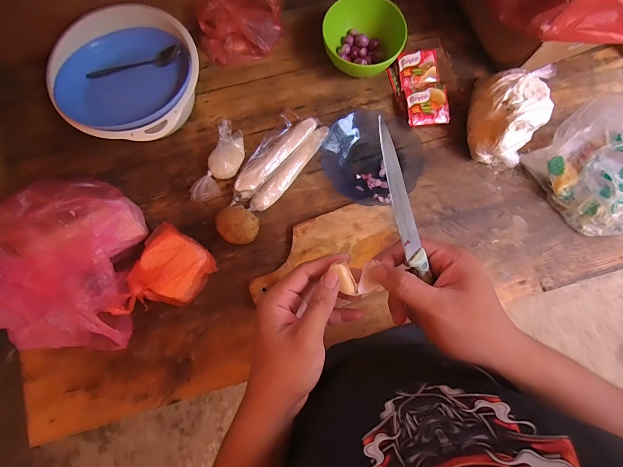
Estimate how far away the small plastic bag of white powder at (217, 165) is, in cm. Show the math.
Endpoints: (229, 120), (194, 200)
Real size ≈ 16.1 cm
Size in the image = √((229 − 194)² + (200 − 120)²) = 87 px
Focal length ≈ 310 px
Distance from the camera = focal length × real size ÷ size in the image = 310 × 16.1 ÷ 87 = 57.4 cm
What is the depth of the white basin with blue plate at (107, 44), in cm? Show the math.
Endpoints: (45, 73), (199, 73)
Real size ≈ 27.4 cm
Size in the image = 199 − 45 = 154 px
Distance from the camera = focal length × real size ÷ size in the image = 310 × 27.4 ÷ 154 = 55.2 cm
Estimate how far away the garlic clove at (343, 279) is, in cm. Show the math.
Endpoints: (336, 262), (352, 296)
Real size ≈ 3.4 cm
Size in the image = √((352 − 336)² + (296 − 262)²) = 38 px
Distance from the camera = focal length × real size ÷ size in the image = 310 × 3.4 ÷ 38 = 27.7 cm
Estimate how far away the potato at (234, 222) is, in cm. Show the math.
Endpoints: (215, 224), (259, 224)
Real size ≈ 7.9 cm
Size in the image = 259 − 215 = 44 px
Distance from the camera = focal length × real size ÷ size in the image = 310 × 7.9 ÷ 44 = 55.7 cm
